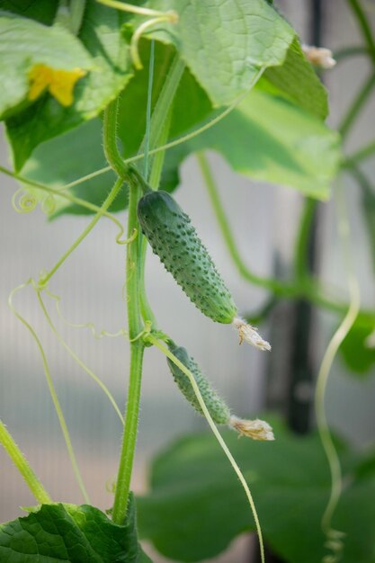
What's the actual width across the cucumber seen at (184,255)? 0.02 m
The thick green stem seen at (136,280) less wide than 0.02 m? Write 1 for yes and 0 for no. 1
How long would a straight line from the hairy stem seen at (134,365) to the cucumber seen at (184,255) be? 0.07 m
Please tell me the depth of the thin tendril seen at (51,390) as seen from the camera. 0.76 m
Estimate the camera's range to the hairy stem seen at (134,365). 0.68 m
